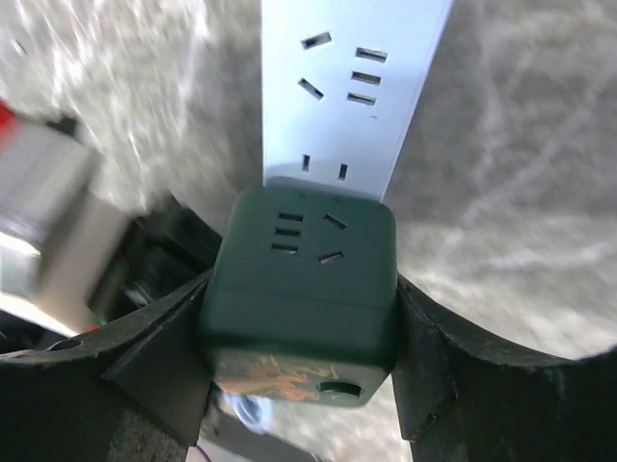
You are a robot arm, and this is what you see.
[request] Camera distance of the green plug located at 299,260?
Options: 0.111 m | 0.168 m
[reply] 0.111 m
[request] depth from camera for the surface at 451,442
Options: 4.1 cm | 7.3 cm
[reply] 7.3 cm
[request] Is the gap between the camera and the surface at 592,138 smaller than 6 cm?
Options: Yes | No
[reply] No
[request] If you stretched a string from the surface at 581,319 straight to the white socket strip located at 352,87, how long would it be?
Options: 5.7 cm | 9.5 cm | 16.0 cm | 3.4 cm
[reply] 16.0 cm
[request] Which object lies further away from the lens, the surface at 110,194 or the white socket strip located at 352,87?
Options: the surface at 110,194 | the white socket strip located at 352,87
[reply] the surface at 110,194
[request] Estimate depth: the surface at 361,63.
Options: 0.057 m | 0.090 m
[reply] 0.090 m
